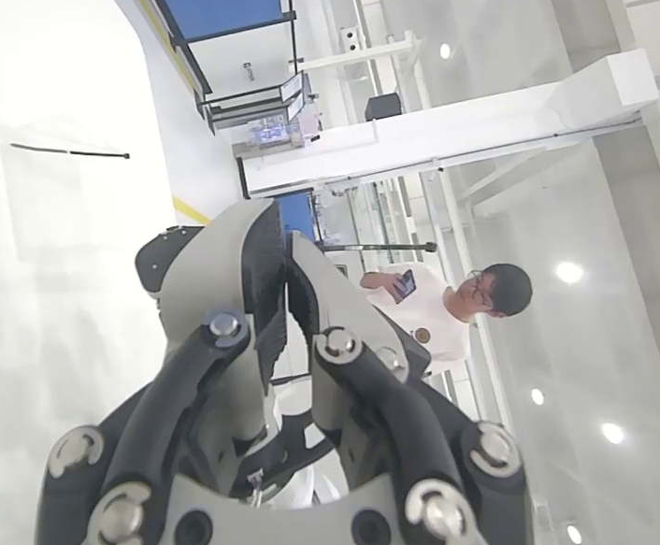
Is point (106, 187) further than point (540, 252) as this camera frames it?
No

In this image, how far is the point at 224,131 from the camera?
4226 mm

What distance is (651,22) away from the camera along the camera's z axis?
98.21 inches

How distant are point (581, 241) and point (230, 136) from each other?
3269mm

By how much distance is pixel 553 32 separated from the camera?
310.4 cm

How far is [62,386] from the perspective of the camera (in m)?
0.289

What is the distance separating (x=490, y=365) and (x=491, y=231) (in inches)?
54.39

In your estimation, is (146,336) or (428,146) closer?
(146,336)

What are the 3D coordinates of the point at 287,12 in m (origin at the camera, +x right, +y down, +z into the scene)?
(-0.303, -1.898, 2.913)

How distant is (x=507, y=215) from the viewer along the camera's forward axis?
13.908 ft

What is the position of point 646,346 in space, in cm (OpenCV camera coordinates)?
(216.1, 48.8, 321.0)

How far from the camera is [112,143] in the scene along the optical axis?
44.5 cm

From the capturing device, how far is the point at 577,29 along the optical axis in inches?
119.00

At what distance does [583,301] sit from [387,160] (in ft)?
6.241

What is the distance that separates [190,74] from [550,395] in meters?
4.277

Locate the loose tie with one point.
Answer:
(68,150)

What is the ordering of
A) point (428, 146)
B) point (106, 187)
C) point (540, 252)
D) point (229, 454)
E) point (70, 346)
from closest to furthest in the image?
1. point (229, 454)
2. point (70, 346)
3. point (106, 187)
4. point (428, 146)
5. point (540, 252)

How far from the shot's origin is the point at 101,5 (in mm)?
460
